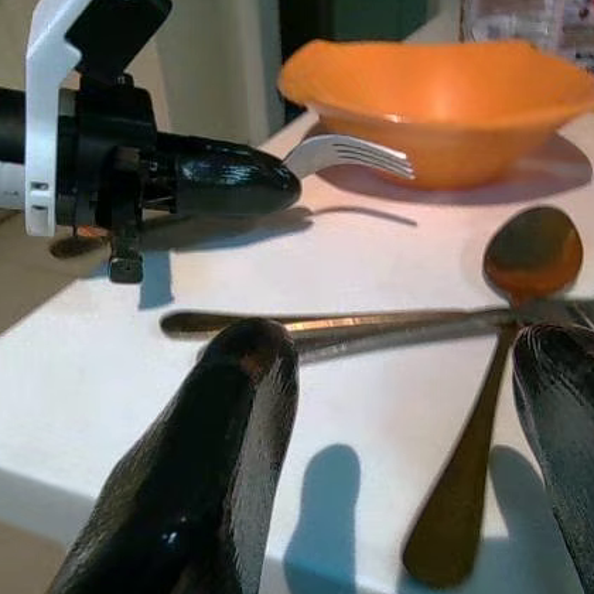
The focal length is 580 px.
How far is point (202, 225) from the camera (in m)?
0.288
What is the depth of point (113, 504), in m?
0.063
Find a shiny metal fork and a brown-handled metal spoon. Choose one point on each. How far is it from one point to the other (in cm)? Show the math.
Shiny metal fork: at (348, 153), depth ≈ 26.8 cm
Brown-handled metal spoon: at (497, 352), depth ≈ 20.2 cm
Offset in the image plane ≈ 10.2 cm
Depth offset = 26.8 - 20.2 = 6.6 cm
Straight-line distance = sqrt(offset in the image plane^2 + depth offset^2) = sqrt(10.2^2 + 6.6^2) = 12.1 cm
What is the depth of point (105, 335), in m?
0.216
